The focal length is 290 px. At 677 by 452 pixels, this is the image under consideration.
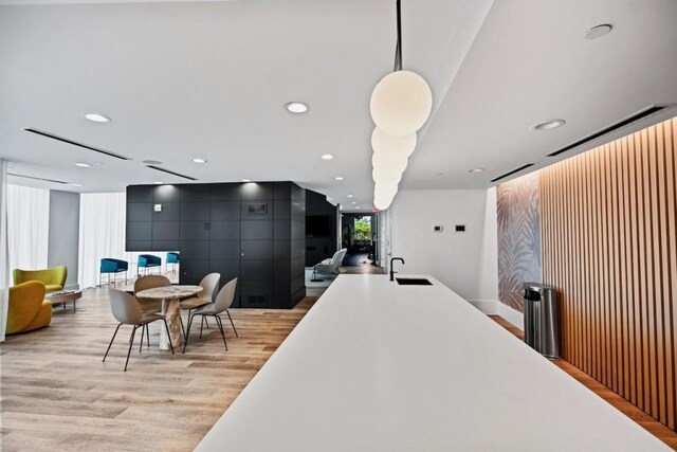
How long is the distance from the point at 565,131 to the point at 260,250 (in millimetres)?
5184

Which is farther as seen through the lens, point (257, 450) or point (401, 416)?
point (401, 416)

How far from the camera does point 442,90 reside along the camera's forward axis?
1868mm

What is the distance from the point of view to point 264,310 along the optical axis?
5805 millimetres

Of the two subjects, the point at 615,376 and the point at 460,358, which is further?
the point at 615,376

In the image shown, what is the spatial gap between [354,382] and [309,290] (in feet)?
23.0

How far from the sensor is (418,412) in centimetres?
88

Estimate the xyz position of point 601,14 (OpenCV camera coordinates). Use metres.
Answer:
(0.99, -0.80, 1.11)

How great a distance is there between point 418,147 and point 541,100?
1.22 meters

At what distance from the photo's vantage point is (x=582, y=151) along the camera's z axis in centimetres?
310

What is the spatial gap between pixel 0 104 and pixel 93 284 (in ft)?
25.8

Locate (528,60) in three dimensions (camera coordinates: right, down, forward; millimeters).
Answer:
(917, -797, 1424)

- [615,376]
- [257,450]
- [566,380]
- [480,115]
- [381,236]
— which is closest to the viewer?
[257,450]

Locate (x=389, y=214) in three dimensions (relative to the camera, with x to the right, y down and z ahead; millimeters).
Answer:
(1535, -348, 8820)

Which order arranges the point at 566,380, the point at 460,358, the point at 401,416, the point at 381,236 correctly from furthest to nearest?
the point at 381,236 > the point at 460,358 > the point at 566,380 > the point at 401,416

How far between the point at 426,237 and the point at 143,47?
16.9 ft

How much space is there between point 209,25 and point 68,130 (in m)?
2.52

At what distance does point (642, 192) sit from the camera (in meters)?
2.48

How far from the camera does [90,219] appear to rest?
8.29 meters

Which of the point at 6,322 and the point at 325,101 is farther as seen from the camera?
the point at 6,322

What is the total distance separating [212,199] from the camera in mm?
6223

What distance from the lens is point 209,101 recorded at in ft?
7.38

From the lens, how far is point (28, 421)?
7.64 feet
